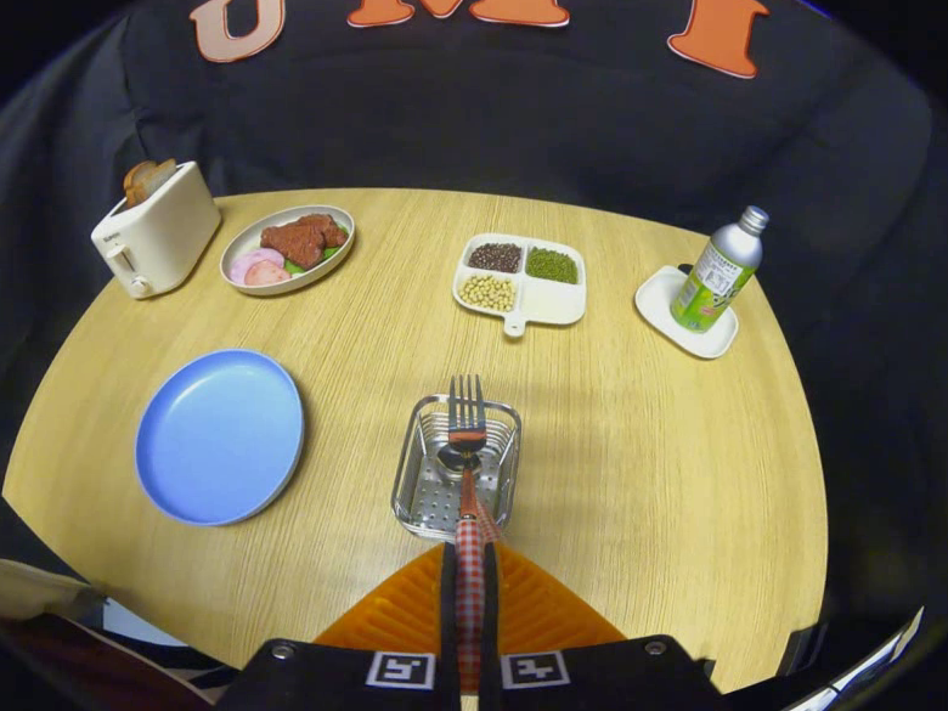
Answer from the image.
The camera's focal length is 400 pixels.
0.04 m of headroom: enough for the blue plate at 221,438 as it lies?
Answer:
yes
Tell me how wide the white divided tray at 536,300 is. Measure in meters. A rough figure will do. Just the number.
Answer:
0.15
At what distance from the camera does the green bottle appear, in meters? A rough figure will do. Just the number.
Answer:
0.30
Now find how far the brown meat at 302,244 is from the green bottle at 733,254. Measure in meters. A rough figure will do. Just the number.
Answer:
0.50
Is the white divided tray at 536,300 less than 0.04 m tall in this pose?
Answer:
yes
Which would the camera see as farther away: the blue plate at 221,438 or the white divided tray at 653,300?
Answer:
white divided tray
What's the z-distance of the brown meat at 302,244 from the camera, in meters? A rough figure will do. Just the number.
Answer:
0.46
